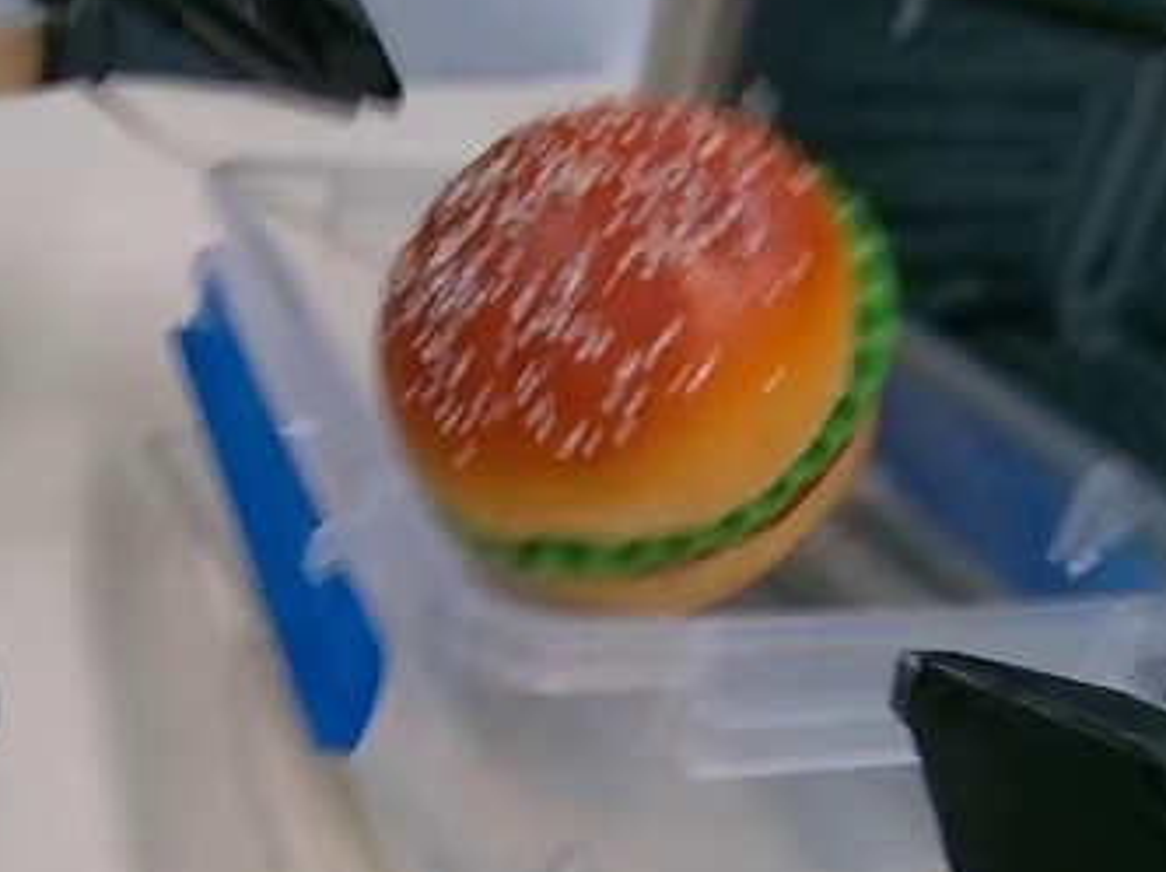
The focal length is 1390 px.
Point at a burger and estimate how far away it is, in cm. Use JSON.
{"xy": [635, 337], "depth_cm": 21.3}
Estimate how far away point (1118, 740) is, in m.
0.074
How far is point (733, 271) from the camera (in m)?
0.213
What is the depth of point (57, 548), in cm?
36.6
